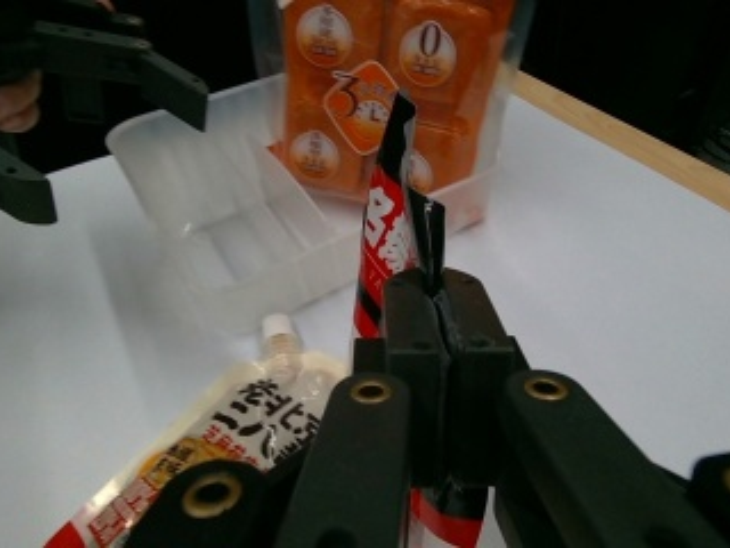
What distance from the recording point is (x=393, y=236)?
0.125 meters

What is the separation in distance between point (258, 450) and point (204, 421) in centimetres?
3.8

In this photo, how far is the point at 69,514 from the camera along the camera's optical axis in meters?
0.245

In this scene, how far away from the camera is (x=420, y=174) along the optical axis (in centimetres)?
34.6

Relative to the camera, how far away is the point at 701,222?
0.350 meters

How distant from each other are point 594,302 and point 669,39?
1396 mm

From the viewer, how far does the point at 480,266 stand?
0.338 m

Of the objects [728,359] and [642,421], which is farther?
[728,359]

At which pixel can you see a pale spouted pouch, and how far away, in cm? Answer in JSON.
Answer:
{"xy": [213, 446], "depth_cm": 24.5}

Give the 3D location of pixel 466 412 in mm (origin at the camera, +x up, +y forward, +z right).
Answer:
(-22, 78, 16)

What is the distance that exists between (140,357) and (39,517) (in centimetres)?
9.4

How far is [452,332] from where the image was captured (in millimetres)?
86

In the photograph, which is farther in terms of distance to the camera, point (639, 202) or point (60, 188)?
point (60, 188)

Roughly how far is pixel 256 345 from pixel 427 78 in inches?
7.86

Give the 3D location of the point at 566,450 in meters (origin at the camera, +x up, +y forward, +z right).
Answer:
(-0.021, 0.057, 0.024)

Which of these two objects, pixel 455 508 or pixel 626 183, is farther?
pixel 626 183

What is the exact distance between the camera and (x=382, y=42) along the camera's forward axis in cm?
31.2

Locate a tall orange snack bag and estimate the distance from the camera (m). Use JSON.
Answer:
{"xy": [384, 78], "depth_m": 0.322}

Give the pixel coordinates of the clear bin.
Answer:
[233,229]

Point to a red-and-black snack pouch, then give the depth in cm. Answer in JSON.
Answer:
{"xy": [388, 229], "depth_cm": 12.5}

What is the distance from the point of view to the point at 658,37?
132.9 cm
